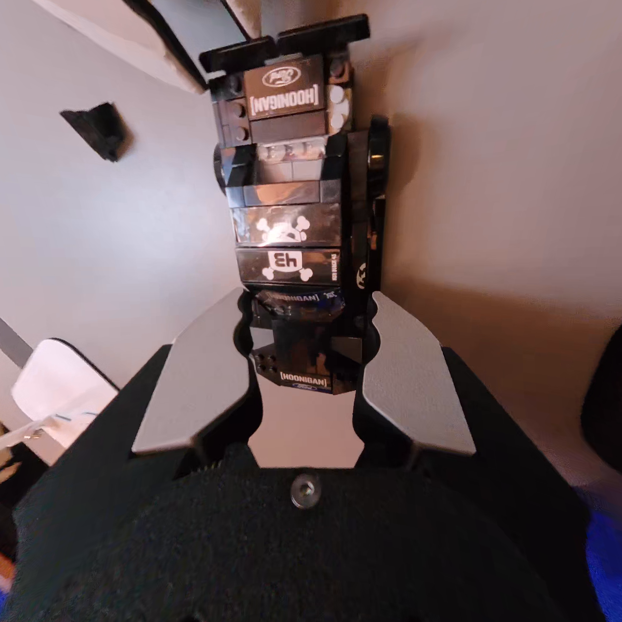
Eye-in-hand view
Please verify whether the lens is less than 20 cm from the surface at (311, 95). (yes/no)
yes
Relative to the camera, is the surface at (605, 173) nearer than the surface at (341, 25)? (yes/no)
no
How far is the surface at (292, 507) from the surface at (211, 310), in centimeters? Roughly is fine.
8 cm
